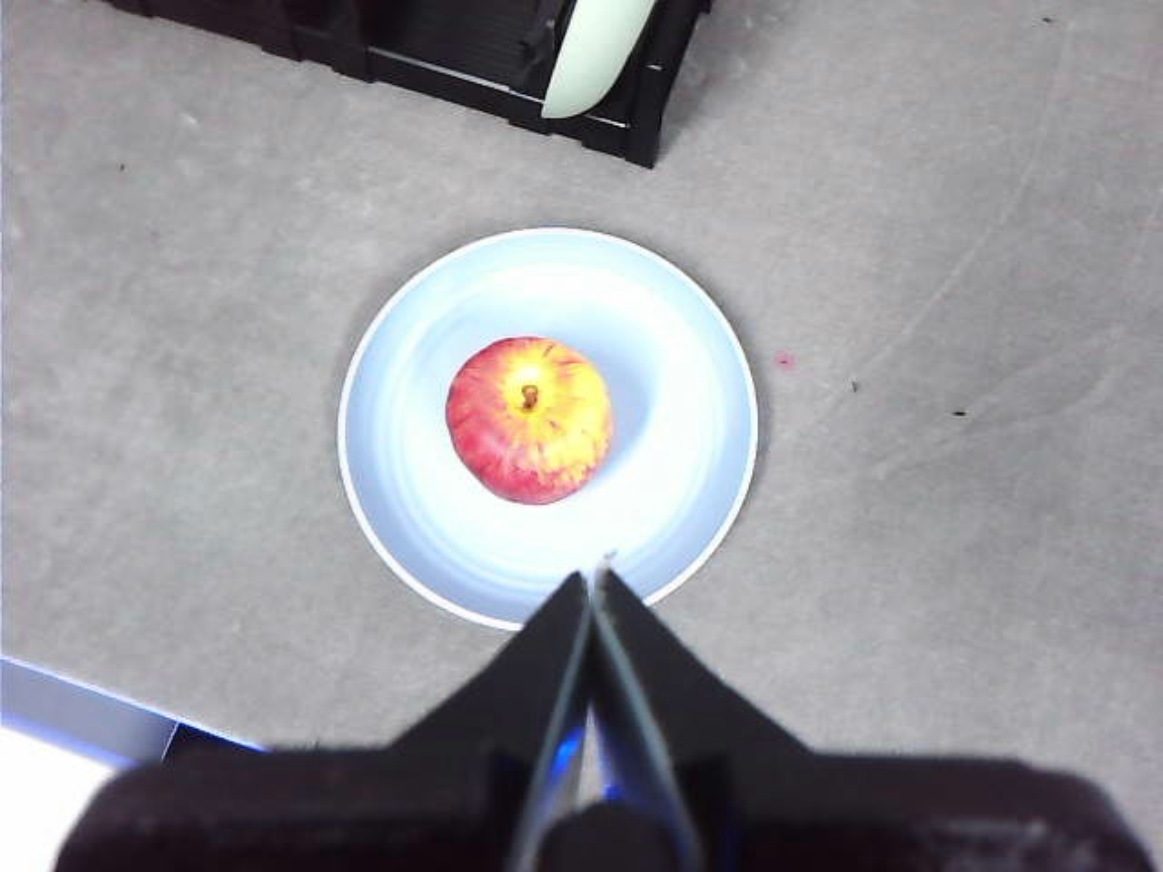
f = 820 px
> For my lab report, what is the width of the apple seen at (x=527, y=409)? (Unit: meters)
0.070
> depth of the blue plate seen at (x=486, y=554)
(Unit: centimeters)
39.4
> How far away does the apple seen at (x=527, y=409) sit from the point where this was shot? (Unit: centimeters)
33.1
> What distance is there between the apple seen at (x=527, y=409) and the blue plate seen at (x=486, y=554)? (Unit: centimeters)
9.6
